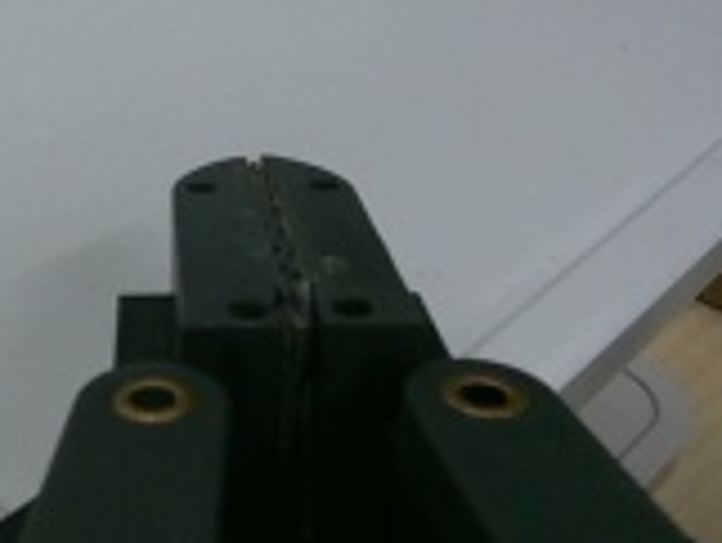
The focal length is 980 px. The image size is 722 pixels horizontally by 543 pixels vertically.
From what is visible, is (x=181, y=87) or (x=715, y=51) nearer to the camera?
(x=181, y=87)

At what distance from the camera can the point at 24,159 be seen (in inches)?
4.80

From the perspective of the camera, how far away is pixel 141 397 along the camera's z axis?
72 millimetres

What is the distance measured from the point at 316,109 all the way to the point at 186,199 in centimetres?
4.1

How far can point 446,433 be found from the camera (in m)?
0.070

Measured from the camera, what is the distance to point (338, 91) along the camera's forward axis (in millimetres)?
143

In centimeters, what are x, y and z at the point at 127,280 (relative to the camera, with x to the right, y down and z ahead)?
(-2.3, 0.1, 9.4)

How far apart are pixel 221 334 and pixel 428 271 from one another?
0.103 feet

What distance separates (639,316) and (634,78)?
66mm

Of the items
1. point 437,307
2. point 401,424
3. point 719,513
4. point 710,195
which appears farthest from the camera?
point 719,513

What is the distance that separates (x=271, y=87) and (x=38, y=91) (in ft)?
0.110

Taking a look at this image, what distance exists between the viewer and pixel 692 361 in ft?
1.191

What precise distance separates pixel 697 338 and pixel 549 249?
26.5cm

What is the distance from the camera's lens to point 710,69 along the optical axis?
16.0 centimetres

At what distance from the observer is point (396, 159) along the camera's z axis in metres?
0.122

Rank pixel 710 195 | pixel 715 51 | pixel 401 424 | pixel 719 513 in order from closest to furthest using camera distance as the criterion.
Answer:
pixel 401 424 → pixel 710 195 → pixel 715 51 → pixel 719 513

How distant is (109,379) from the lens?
0.072 m

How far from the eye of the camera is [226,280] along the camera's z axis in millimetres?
82

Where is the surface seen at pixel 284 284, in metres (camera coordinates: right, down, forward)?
(-0.007, 0.001, 0.082)

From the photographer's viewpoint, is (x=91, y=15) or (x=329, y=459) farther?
(x=91, y=15)

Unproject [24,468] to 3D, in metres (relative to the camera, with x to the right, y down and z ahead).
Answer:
(-0.028, 0.016, 0.078)

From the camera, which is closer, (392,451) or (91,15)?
(392,451)
